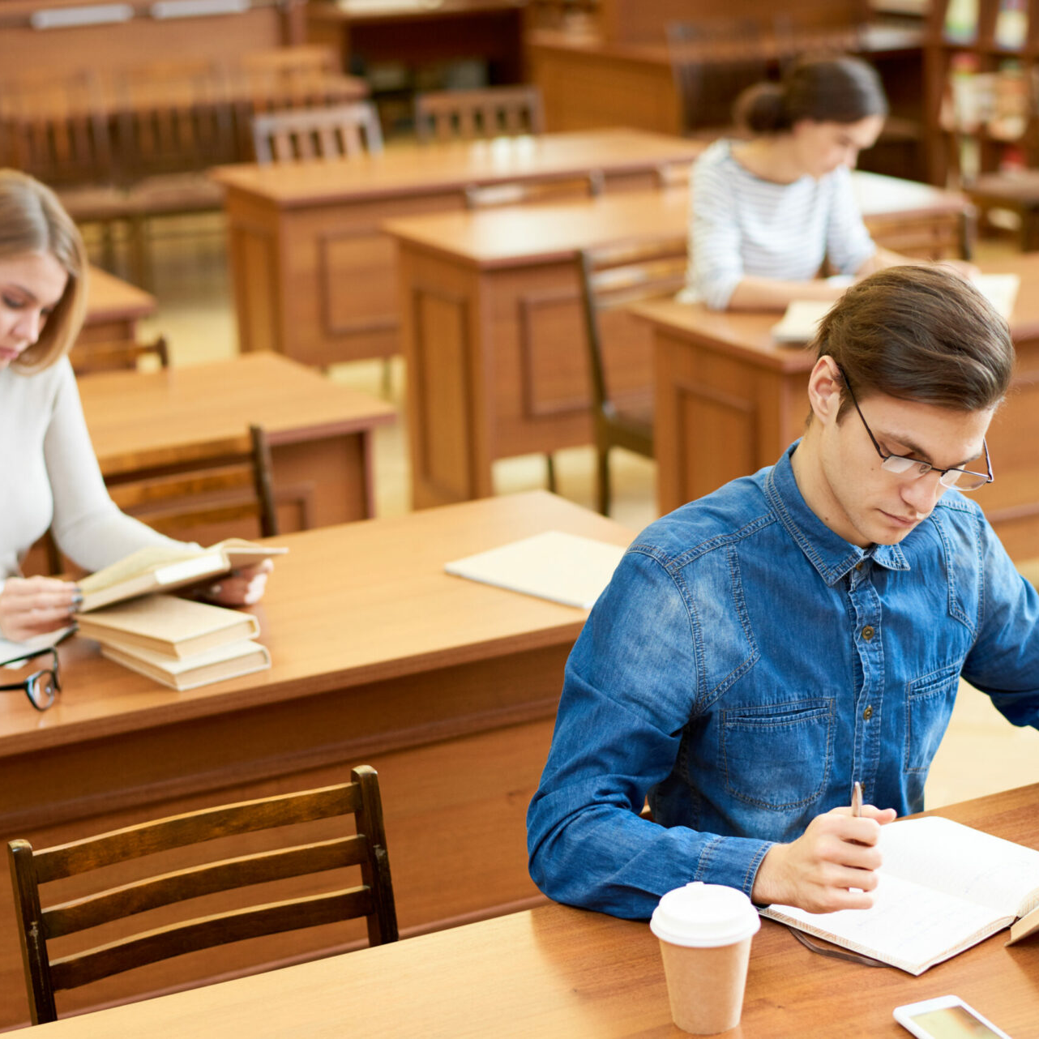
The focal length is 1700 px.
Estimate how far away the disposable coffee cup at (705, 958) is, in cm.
133.8
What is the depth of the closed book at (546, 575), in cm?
253.9
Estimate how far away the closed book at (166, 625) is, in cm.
222.7
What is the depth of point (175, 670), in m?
2.203
